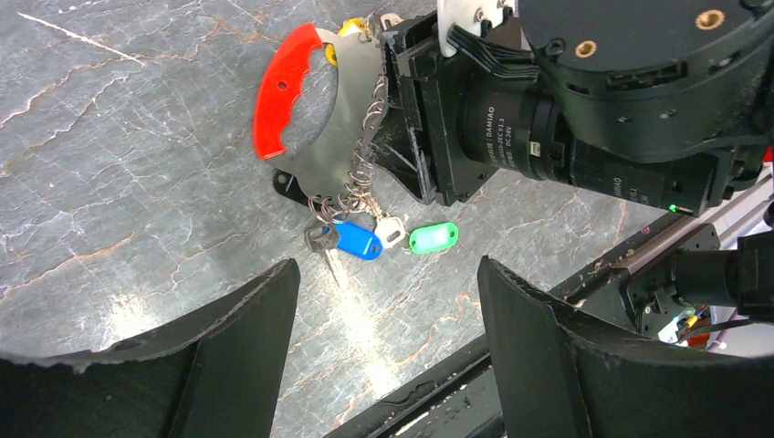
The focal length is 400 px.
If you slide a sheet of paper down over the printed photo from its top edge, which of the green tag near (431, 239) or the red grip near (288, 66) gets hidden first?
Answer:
the red grip
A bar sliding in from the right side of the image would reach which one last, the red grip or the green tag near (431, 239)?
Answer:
the red grip
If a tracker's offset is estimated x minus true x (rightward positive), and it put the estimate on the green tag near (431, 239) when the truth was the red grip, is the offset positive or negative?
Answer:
positive
